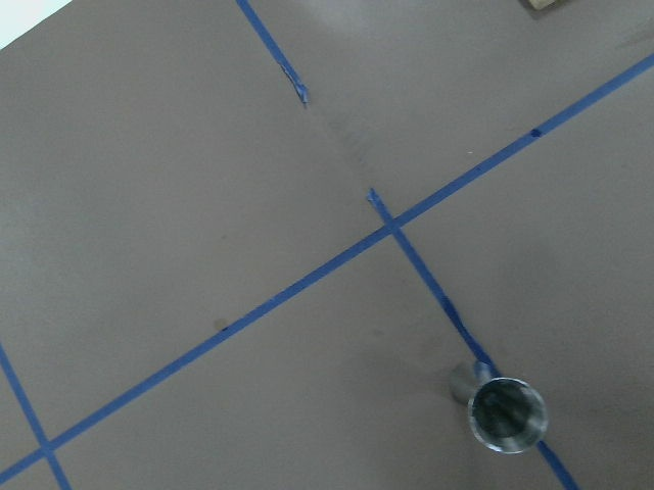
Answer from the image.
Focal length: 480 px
**Question:** how far away is the point at <621, 264> from the camera in this shot
(Unit: inches)
**Answer:** 16.3

**Question:** The point at <526, 259> is how far from the camera? (Unit: inches)
**Answer:** 16.8

**Question:** What's the camera depth reading for the point at <550, 343>? (Unit: inches)
**Answer:** 16.3

**Question:** The point at <312, 177> is how far from the camera? (Unit: inches)
**Answer:** 18.2

**Question:** Say the depth of the point at <361, 29>. (Unit: inches)
**Answer:** 18.6

**Question:** Distance, the point at <312, 177> to the point at <526, 259>? (Unit: inches)
**Answer:** 8.3

**Question:** Determine whether the point at <593, 389> is located at a distance greater than 31 inches from the camera. Answer yes or no.
**Answer:** no

**Question:** Where along the depth axis is the point at <368, 235>, counting from the camera? (Unit: inches)
**Answer:** 17.6

